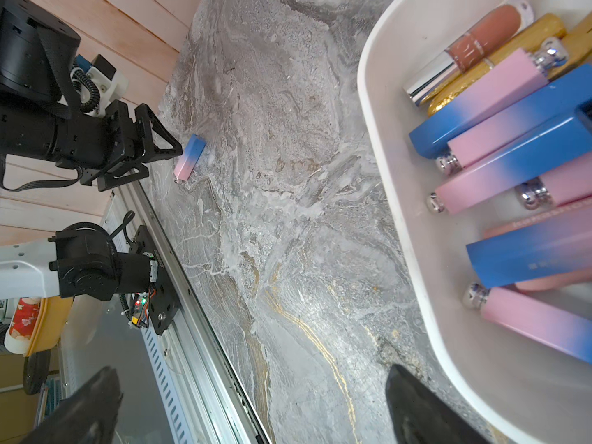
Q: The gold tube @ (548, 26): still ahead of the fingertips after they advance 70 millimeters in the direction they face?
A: Yes.
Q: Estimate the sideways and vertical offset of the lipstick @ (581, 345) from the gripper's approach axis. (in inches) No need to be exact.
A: 6 inches to the right and 1 inch down.
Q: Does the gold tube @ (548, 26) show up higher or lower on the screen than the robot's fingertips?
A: The gold tube @ (548, 26) is higher in the image.
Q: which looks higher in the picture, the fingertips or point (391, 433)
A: In the picture, the fingertips appear higher than point (391, 433).
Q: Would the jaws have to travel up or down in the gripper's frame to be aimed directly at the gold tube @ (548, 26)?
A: Up.
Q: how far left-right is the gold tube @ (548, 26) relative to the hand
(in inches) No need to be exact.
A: 7 inches to the right.
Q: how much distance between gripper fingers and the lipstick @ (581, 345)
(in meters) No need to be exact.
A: 0.17 meters.
